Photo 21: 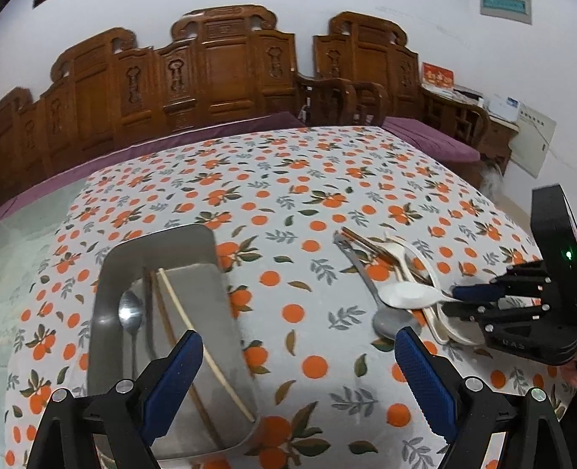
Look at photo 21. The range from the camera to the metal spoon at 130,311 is 8.1 inches.
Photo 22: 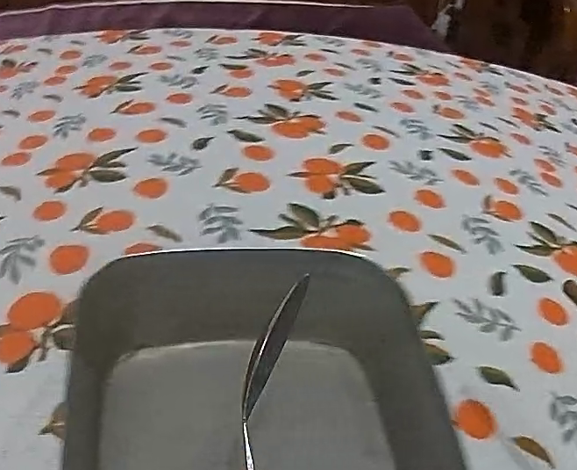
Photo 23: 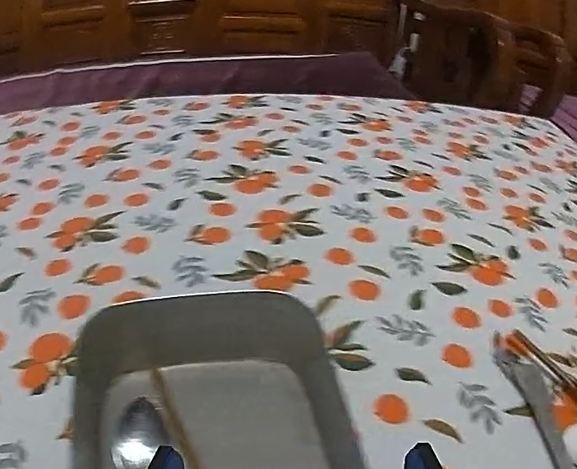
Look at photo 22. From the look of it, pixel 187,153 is 14.3 inches from the camera.
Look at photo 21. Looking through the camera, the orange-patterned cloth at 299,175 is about 17.6 inches away.
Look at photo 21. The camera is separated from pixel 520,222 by 48.5 inches.
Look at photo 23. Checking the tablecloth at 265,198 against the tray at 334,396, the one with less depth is the tray.
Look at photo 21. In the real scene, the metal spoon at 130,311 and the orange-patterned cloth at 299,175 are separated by 13.5 inches, point to point.
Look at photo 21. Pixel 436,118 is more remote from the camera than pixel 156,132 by 6.9 inches.
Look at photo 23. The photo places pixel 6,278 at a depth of 13.3 inches.
